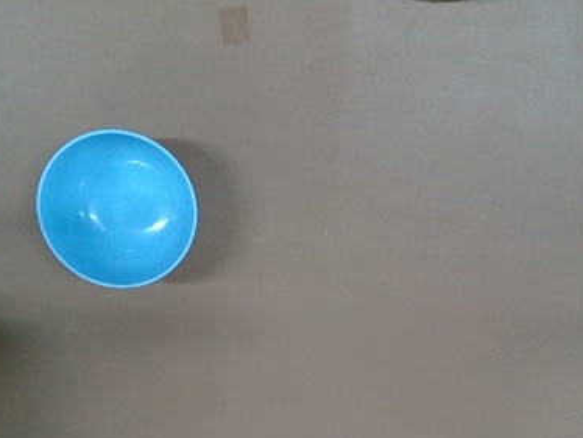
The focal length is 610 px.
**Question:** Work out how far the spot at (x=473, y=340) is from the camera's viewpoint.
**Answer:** Roughly 58.6 centimetres from the viewpoint.

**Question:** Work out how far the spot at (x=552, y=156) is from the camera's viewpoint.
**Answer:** Roughly 55.9 centimetres from the viewpoint.

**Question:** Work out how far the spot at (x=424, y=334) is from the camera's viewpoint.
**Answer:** Roughly 58.6 centimetres from the viewpoint.

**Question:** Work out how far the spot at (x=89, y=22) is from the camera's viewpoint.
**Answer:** Roughly 54.5 centimetres from the viewpoint.

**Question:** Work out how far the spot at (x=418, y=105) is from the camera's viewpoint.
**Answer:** Roughly 55.3 centimetres from the viewpoint.

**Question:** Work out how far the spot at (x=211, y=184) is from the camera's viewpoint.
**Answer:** Roughly 56.5 centimetres from the viewpoint.

